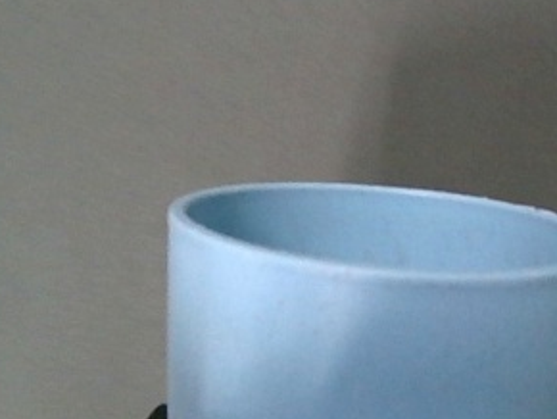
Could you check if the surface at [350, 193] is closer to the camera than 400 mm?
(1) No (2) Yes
(2) Yes
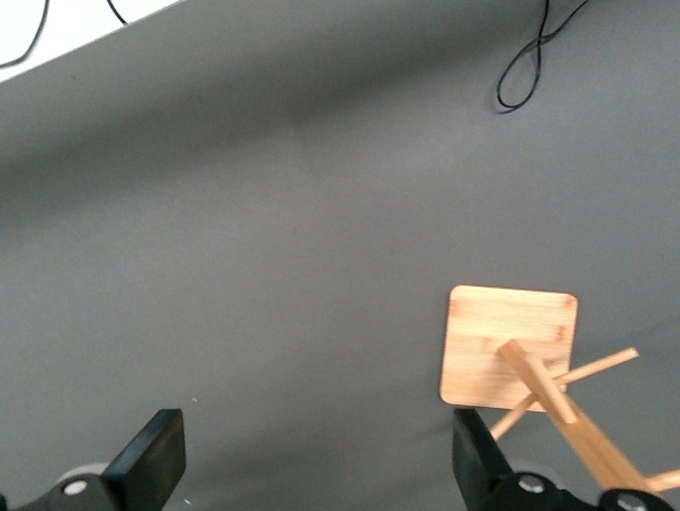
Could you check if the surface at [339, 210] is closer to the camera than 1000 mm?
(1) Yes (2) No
(1) Yes
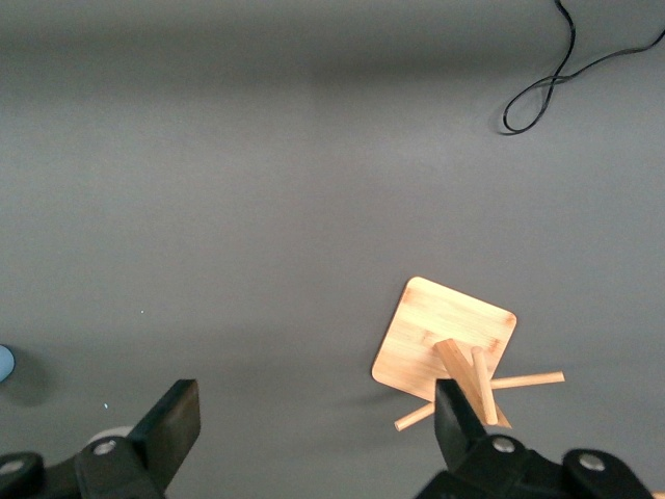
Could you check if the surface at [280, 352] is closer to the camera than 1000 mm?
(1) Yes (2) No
(1) Yes
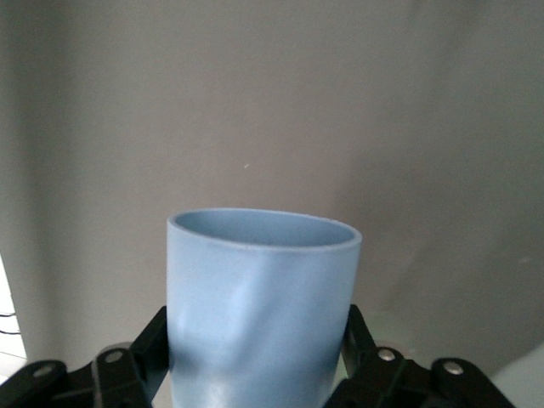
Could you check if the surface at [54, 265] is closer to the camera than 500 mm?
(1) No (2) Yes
(1) No
